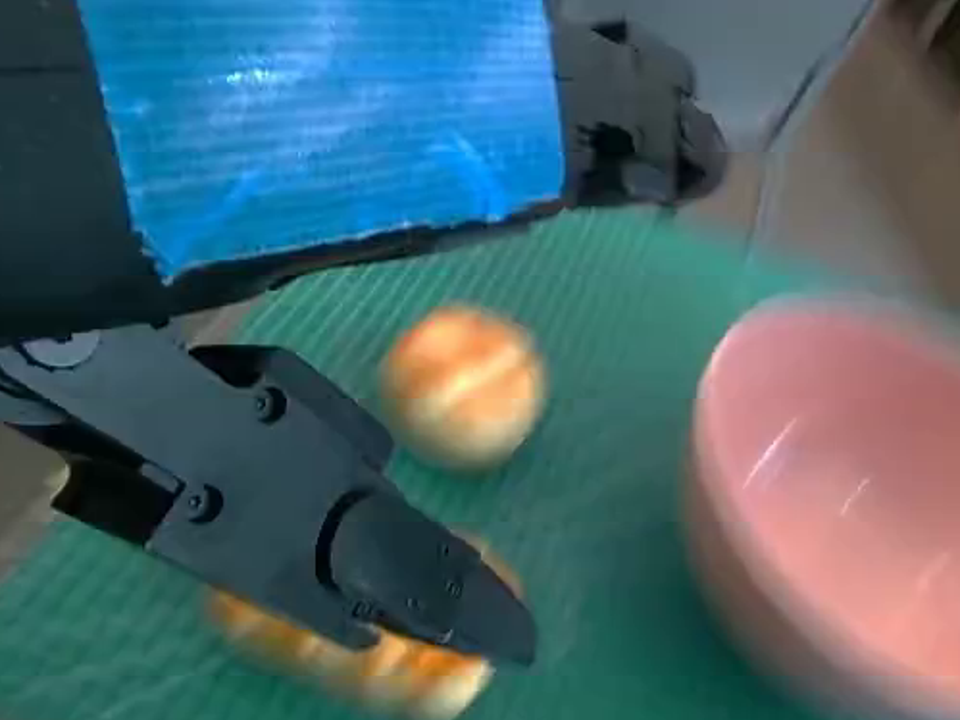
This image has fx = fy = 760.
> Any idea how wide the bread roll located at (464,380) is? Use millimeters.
Just about 75 mm.
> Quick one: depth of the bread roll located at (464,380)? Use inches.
Maybe 13.6 in.
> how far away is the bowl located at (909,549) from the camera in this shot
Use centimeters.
It's about 36.9 cm away.
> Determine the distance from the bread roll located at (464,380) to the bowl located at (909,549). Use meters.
Roughly 0.232 m.
